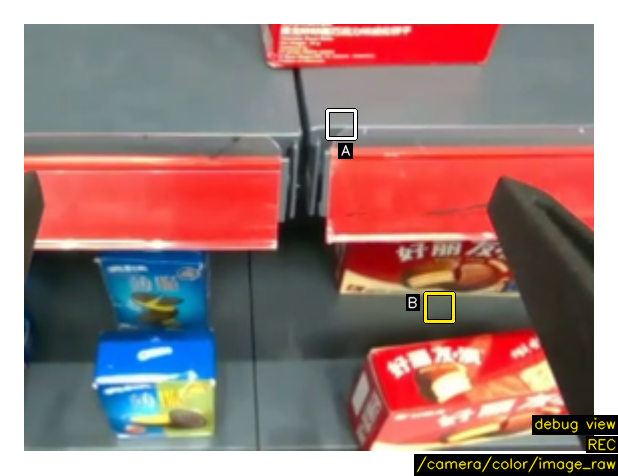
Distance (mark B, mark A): 452 mm
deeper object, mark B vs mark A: mark B
